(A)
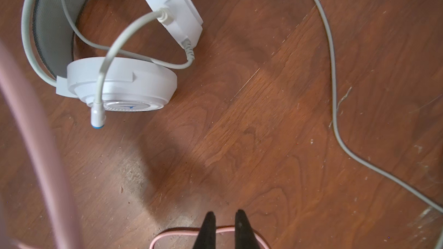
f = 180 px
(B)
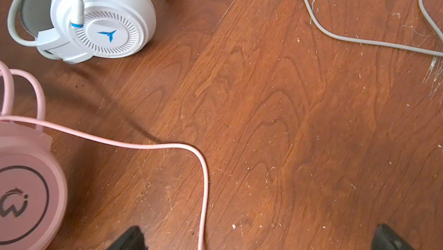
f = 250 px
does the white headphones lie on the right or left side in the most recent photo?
left
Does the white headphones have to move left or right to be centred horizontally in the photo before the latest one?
right
